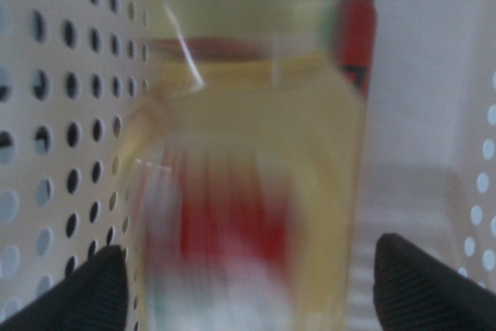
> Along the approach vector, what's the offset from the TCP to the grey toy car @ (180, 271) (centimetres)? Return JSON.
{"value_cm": null}
